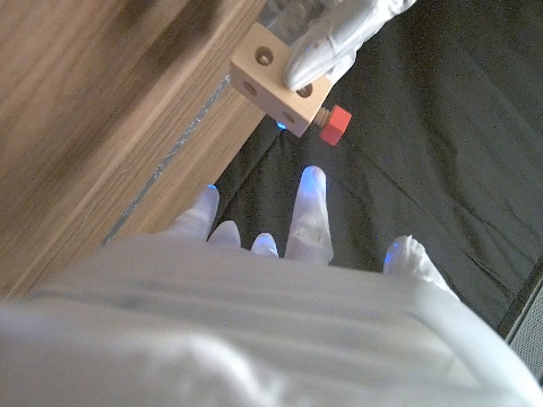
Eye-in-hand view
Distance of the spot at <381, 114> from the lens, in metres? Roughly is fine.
Depth: 0.65 metres.
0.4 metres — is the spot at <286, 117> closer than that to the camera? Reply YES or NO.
YES
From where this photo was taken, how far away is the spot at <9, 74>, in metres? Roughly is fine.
Estimated at 0.14 metres.
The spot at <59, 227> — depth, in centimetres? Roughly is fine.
The depth is 24 centimetres.
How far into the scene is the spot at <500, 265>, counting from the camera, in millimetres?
Looks like 635 millimetres.
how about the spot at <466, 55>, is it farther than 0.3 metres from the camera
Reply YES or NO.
YES
